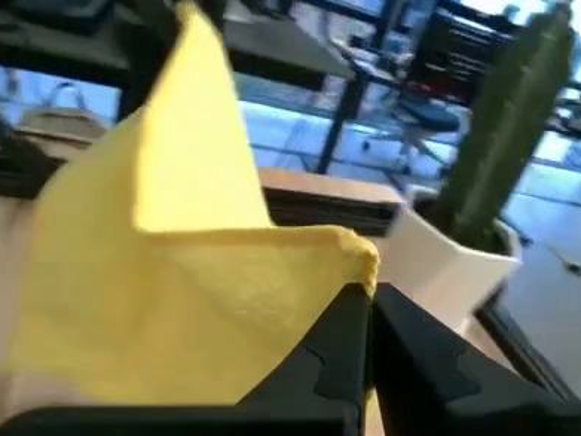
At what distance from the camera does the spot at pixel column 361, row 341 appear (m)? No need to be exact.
0.08 m

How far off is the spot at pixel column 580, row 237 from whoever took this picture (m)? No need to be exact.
3.28 m

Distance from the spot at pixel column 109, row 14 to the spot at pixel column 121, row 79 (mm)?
177 mm

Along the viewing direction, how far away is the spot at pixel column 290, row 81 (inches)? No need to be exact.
37 in

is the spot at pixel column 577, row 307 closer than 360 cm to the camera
yep

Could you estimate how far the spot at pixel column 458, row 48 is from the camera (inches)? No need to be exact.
83 in

